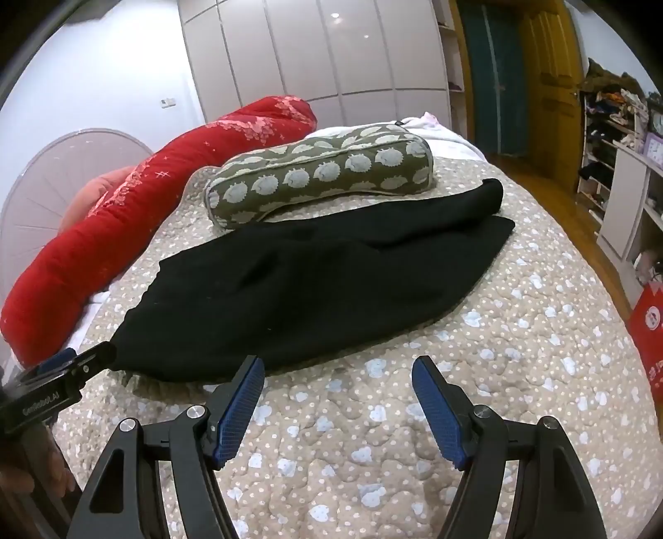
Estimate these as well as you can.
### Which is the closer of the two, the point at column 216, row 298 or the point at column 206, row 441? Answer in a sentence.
It's the point at column 206, row 441.

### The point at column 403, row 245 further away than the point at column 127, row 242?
no

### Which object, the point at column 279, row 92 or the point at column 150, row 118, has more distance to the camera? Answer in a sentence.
It would be the point at column 279, row 92.

